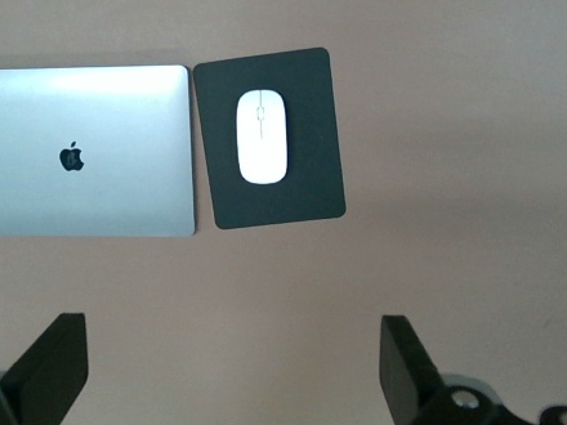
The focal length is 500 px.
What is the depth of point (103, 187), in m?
0.62
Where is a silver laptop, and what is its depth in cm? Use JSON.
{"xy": [81, 150], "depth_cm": 61.7}
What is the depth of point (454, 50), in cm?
58.4
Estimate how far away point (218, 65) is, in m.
0.60
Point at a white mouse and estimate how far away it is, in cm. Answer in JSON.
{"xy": [262, 111], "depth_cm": 58.5}
